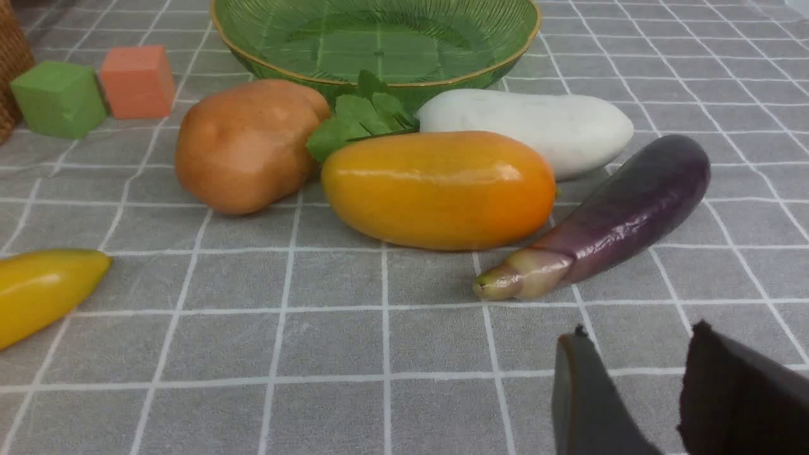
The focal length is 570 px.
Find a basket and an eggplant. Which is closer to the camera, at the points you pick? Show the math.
Basket: pixel (437, 46), depth: about 49.0 cm
Eggplant: pixel (650, 194), depth: about 29.3 cm
Compare the depths: 29.3 < 49.0
Closer to the camera: eggplant
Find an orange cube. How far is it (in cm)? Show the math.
Location: (136, 78)
Edges: (135, 46), (138, 117)
Size in pixels = sqrt((138 - 135)^2 + (117 - 46)^2) = 71 px
Real size: about 4.8 cm
Depth = focal length * real size / size in pixels = 570 * 4.8 / 71 = 38.5 cm
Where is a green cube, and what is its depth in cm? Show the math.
Location: (57, 90)
Edges: (44, 61), (79, 138)
Size in pixels = sqrt((79 - 44)^2 + (138 - 61)^2) = 85 px
Real size: about 5.4 cm
Depth = focal length * real size / size in pixels = 570 * 5.4 / 85 = 36.2 cm
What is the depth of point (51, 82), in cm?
35.2
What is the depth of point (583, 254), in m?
0.271
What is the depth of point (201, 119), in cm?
29.1
